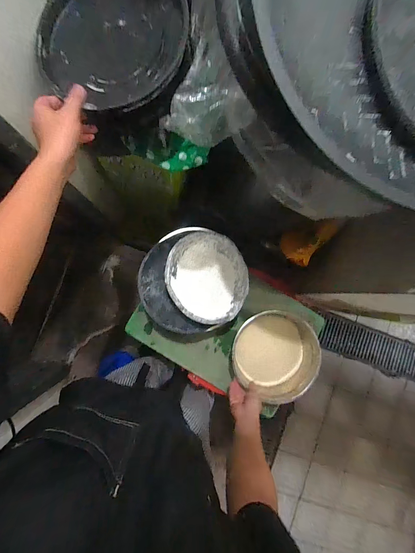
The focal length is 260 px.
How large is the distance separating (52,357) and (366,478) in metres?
1.913

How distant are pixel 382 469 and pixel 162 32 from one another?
2.240 m

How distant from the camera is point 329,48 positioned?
275mm

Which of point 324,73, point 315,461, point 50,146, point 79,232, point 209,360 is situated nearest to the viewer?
point 324,73

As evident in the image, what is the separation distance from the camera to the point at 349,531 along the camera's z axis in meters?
1.517

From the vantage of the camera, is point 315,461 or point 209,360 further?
point 315,461

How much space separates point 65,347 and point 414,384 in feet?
6.769

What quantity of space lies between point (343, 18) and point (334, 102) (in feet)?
0.288

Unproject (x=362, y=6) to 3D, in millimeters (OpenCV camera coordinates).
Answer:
(163, -284, 275)

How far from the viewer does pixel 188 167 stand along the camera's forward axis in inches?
24.30

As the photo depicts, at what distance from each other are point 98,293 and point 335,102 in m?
1.420

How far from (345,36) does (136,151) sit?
43.6 centimetres

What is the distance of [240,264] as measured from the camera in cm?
82.7

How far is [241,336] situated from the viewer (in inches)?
35.00

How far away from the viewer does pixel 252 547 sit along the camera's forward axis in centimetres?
35.4

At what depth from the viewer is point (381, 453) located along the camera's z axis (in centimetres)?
156.3

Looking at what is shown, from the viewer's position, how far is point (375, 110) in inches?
11.21

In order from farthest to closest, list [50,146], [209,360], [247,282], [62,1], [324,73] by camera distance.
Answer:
[209,360] > [247,282] > [62,1] > [50,146] > [324,73]

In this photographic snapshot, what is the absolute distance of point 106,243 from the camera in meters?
1.429

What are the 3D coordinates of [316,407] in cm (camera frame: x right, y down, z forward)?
(70.0, 84.0, 167.5)

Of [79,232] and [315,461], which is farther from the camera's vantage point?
[315,461]

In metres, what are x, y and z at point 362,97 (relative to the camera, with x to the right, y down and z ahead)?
(0.168, -0.194, 0.284)

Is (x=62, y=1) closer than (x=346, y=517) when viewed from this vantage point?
Yes
